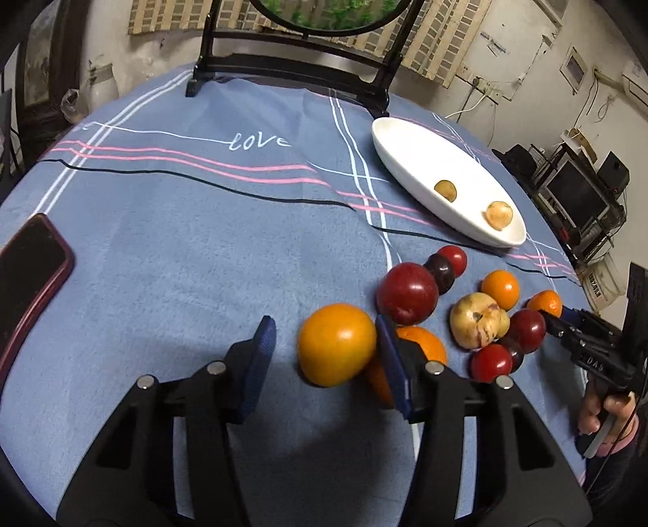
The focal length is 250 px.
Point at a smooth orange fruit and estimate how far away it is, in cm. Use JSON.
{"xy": [337, 350], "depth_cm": 10.0}
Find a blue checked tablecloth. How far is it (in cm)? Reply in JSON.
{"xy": [202, 243], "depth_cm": 14.5}
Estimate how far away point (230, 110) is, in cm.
26.8
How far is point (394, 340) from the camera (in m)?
0.091
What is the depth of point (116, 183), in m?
0.146
